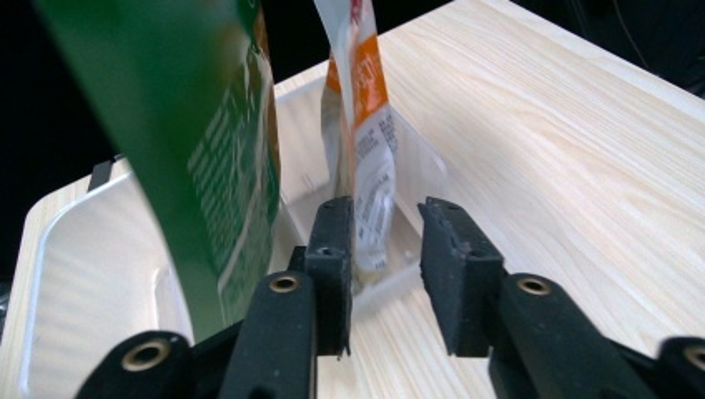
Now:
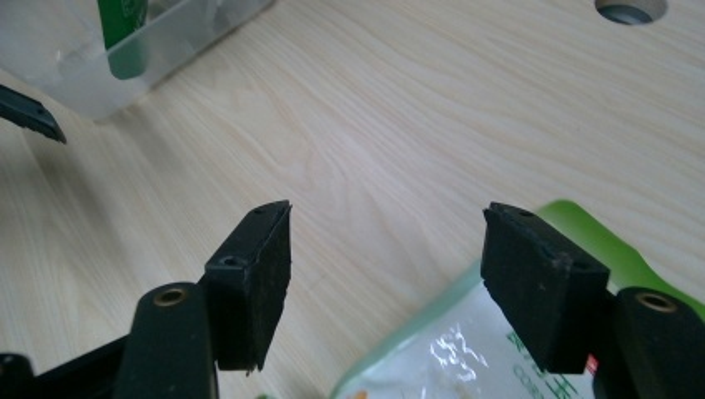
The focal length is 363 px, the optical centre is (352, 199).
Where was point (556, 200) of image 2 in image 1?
out of view
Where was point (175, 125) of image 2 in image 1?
out of view
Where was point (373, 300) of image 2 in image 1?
out of view
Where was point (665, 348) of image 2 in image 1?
on the gripper
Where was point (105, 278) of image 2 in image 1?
out of view
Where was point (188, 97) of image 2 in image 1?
out of view
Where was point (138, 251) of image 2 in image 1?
out of view
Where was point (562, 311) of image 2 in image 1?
on the gripper
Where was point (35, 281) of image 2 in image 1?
out of view
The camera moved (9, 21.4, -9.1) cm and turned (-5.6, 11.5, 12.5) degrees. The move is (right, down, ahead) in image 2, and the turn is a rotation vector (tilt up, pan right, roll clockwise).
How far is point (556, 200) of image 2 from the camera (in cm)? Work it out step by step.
Match in image 1: out of view, so can't triangulate
Depth by eye ≈ 21.7 cm
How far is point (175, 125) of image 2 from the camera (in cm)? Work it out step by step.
Match in image 1: out of view, so can't triangulate
Depth by eye ≈ 30.3 cm
